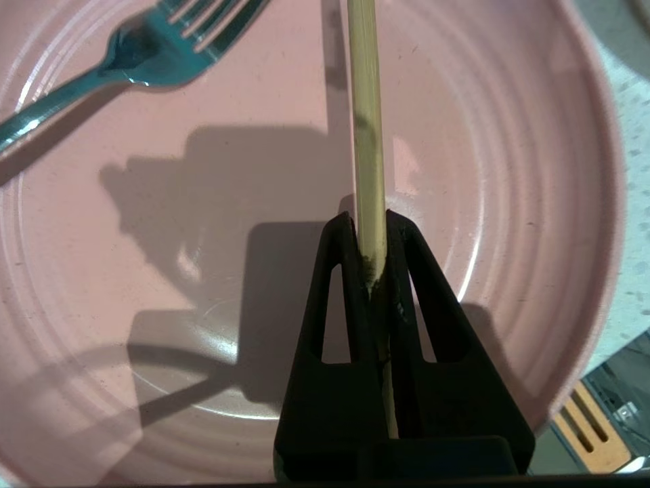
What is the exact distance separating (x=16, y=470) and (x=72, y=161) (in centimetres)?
10.1

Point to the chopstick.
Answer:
(365, 121)

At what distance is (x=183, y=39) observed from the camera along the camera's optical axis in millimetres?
153

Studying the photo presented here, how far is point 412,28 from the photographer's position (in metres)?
0.155

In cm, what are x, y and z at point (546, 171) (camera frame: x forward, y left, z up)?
(14.1, -7.2, 2.4)

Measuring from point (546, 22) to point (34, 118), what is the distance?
6.74 inches

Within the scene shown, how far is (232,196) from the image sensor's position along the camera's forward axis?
0.508ft

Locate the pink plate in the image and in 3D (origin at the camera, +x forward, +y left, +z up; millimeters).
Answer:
(514, 136), at (145, -64, 36)

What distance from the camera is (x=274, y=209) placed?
0.504 feet

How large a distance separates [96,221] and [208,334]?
0.057m

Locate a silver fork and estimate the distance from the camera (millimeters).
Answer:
(41, 115), 153 millimeters

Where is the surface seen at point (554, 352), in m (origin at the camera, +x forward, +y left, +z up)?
(0.134, -0.072, -0.034)

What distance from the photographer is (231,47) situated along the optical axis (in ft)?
0.508

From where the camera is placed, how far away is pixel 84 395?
0.497ft

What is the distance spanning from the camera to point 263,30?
0.154 metres

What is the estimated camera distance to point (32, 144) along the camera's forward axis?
0.156 meters

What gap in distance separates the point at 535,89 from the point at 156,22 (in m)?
0.130
